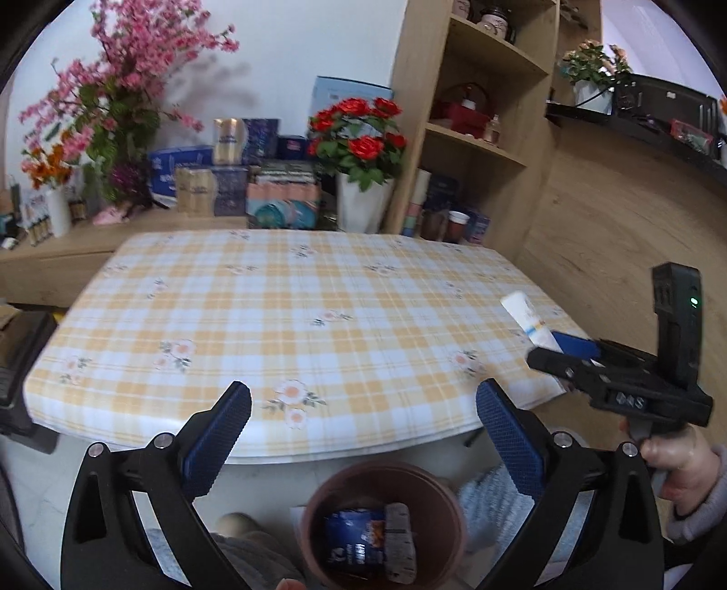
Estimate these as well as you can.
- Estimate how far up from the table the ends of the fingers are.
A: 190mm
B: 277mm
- A
